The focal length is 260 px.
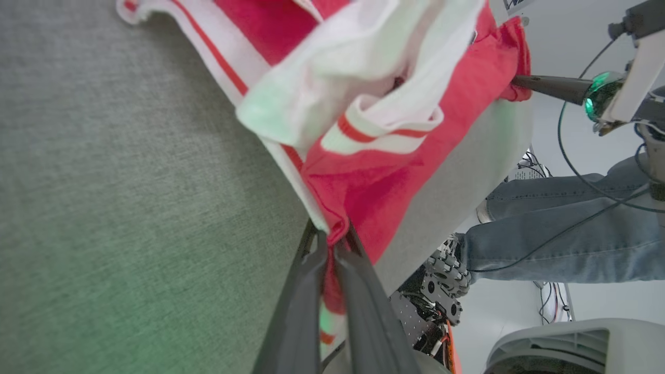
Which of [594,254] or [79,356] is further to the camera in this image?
[594,254]

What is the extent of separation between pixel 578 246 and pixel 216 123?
0.795 m

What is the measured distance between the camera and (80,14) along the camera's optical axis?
3.71 inches

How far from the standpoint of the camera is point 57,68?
0.292 ft

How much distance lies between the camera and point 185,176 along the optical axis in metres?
0.110

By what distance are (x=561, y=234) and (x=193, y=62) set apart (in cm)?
81.5

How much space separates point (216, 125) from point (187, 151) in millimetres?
17

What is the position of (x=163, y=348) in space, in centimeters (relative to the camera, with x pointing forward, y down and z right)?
(10.4, 7.1, -7.0)

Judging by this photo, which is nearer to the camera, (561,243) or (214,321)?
(214,321)

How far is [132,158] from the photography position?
100mm

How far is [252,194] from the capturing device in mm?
125

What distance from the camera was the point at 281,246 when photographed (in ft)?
0.438

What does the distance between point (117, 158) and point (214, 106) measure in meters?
0.044

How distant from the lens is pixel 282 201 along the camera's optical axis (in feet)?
0.439

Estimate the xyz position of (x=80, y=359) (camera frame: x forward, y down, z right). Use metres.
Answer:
(0.088, 0.066, -0.092)

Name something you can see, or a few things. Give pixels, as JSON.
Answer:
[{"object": "glaring green lamp", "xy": [597, 96]}, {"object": "garment", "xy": [270, 109]}]

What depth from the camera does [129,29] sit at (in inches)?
4.04

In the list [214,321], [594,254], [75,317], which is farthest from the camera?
[594,254]
